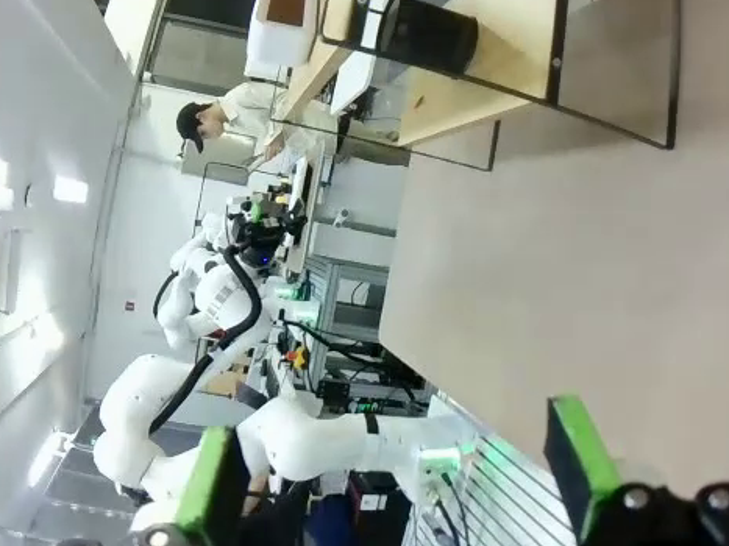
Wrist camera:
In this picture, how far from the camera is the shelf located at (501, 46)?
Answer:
21.2 inches.
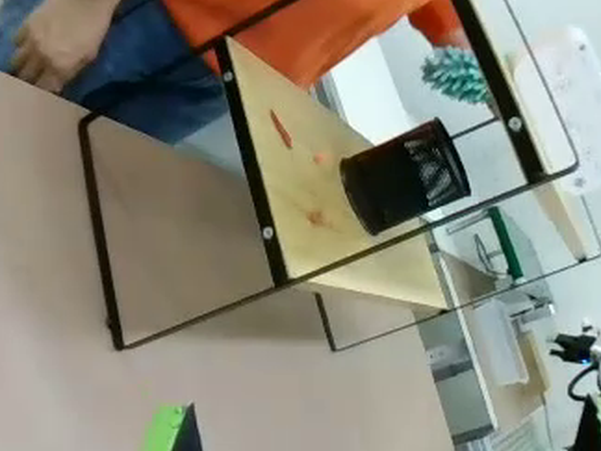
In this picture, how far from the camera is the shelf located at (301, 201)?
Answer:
20.1 inches.
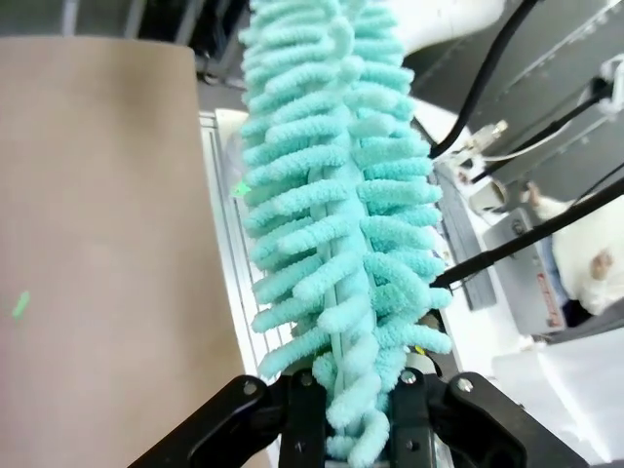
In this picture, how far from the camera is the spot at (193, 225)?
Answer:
19.7 inches.
